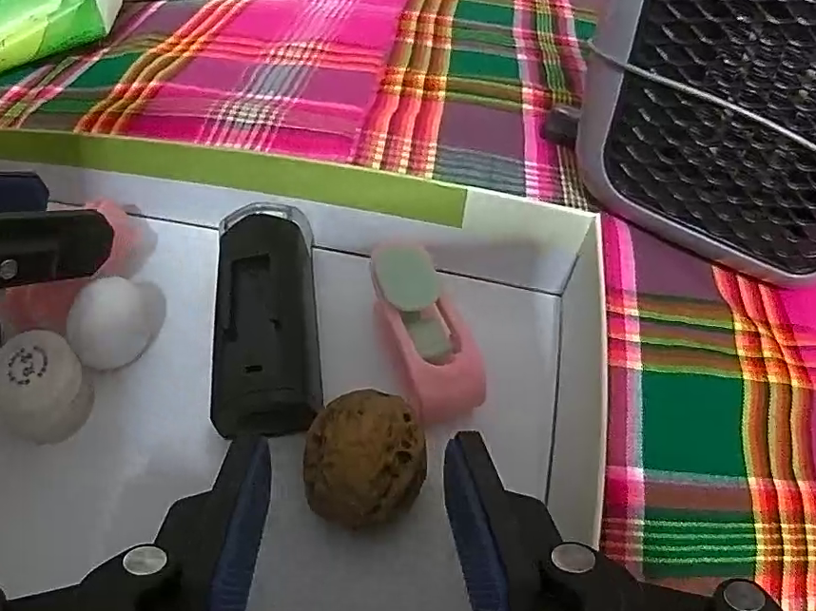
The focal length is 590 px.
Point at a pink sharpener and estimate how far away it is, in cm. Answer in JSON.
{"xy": [437, 355], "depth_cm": 14.0}
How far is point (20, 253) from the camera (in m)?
0.123
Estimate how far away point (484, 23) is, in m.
0.315
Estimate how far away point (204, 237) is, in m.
0.191
